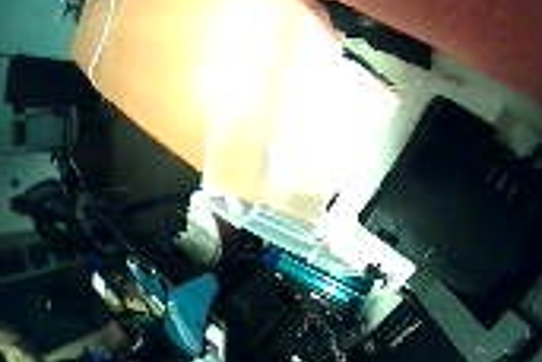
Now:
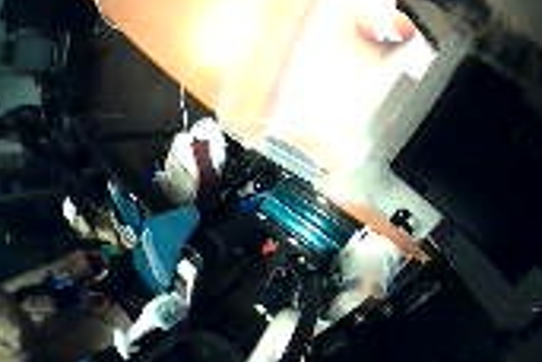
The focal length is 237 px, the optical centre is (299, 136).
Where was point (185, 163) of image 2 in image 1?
[204, 225]
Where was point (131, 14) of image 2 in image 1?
[123, 88]
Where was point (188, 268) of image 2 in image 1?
[216, 333]
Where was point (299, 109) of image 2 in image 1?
[292, 168]
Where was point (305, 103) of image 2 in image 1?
[297, 160]
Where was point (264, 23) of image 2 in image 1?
[230, 98]
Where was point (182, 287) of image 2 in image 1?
[214, 351]
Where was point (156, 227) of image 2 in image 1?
[179, 297]
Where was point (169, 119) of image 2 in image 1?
[185, 182]
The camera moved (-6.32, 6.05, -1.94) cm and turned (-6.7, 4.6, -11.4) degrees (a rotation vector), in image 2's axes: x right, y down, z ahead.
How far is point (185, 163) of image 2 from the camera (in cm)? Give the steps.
In image 1: (204, 225)
Lens distortion: too large to triangulate
Estimated depth ≈ 119.8 cm
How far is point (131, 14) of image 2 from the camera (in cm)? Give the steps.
In image 1: (123, 88)
Lens distortion: too large to triangulate
Estimated depth ≈ 79.6 cm
